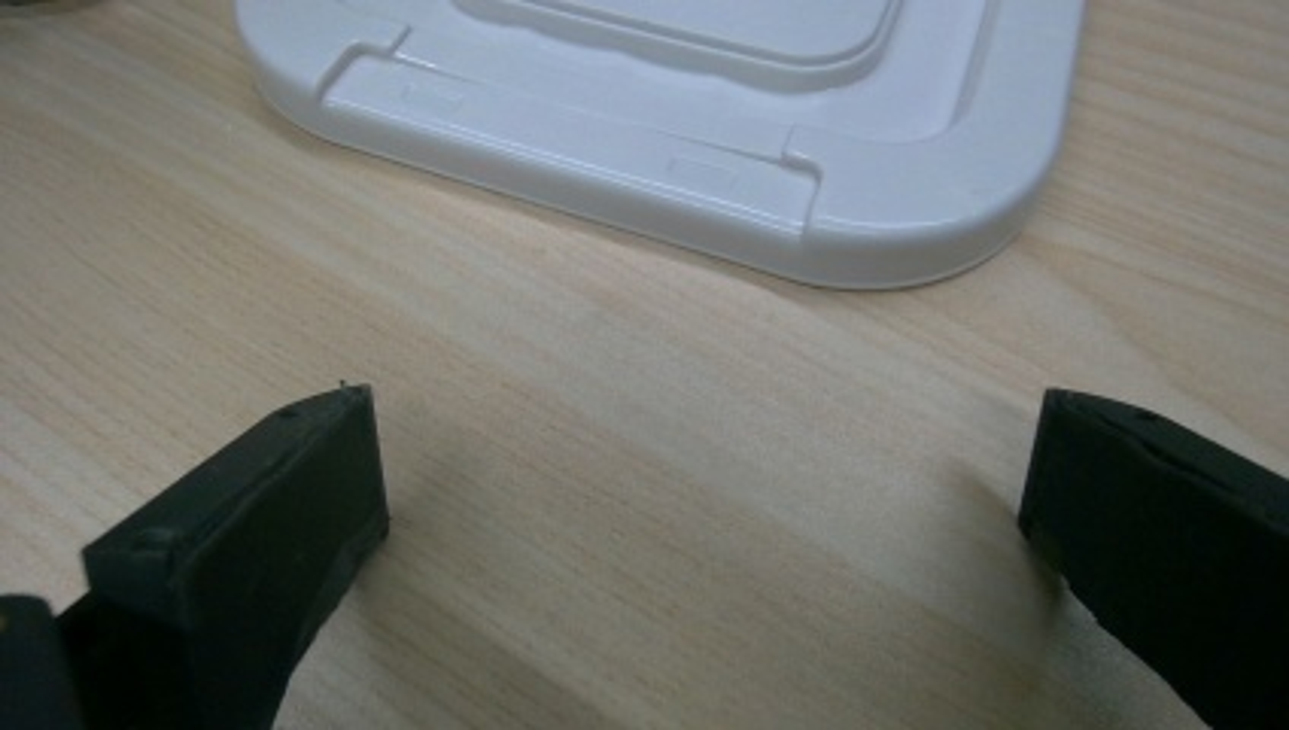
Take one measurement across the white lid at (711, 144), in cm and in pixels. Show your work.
Actual span ≈ 13.2 cm
Edges: (342, 144), (1056, 144)
Apparent span = 1056 - 342 = 714 px
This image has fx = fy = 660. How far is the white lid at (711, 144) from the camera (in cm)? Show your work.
Depth = focal length · actual span / apparent span = 660 · 13.2 / 714 = 12.2 cm
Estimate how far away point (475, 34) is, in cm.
13.6
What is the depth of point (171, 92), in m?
0.138
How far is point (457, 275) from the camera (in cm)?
11.7
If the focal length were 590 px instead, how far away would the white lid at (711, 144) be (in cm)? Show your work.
Depth = focal length · actual span / apparent span = 590 · 13.2 / 714 = 10.9 cm
